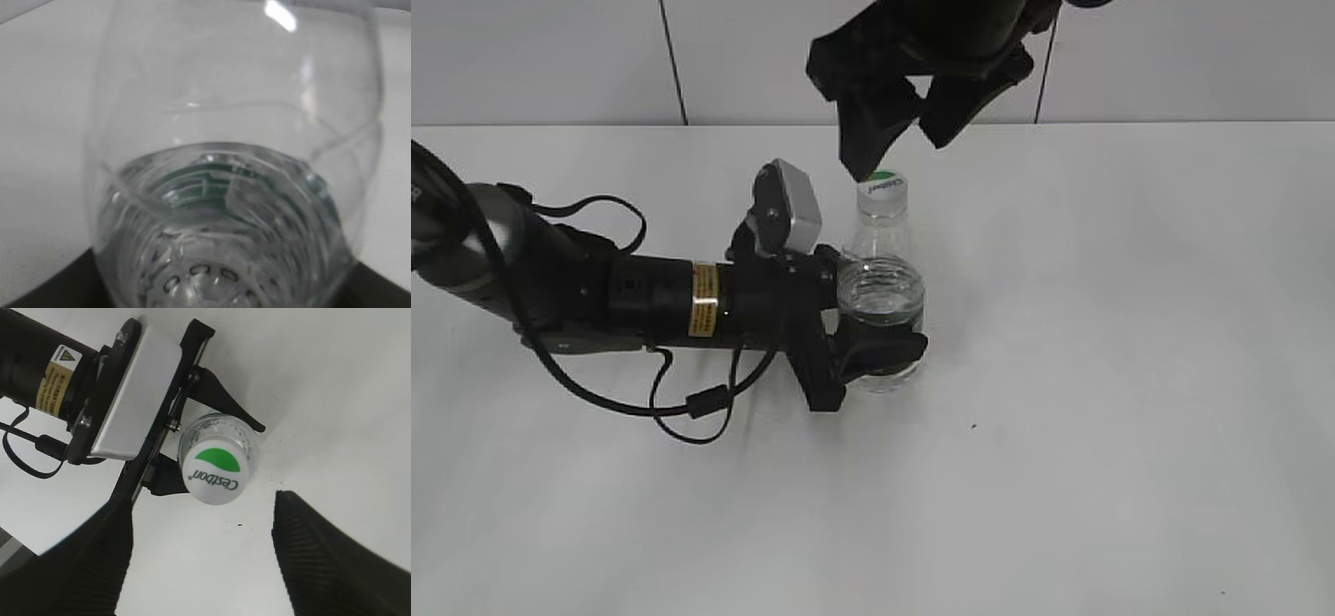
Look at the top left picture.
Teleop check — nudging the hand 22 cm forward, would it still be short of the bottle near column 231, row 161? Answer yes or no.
no
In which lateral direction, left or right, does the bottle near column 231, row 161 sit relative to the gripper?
right
